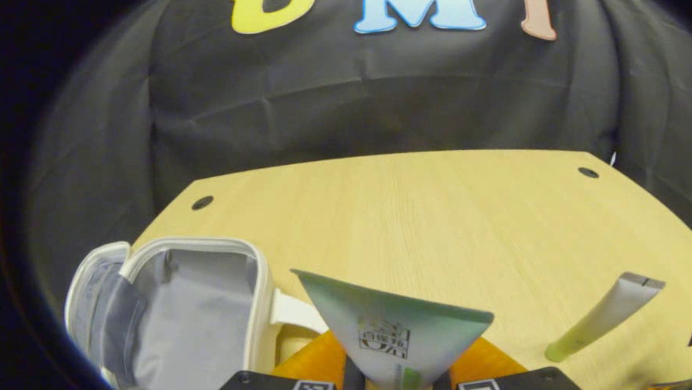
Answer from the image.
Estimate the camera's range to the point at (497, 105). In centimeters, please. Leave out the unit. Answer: 63.6
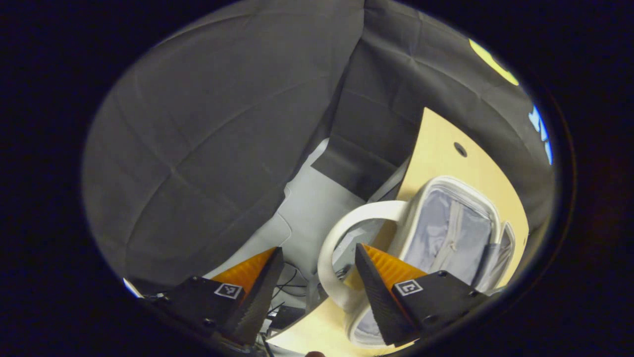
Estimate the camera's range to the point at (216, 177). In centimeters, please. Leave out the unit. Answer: 44.9
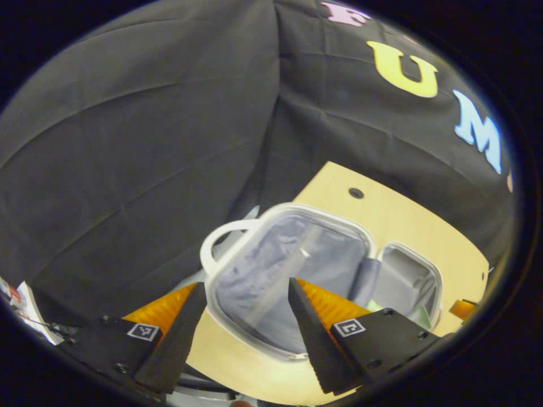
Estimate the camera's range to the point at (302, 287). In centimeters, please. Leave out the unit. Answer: 13.1
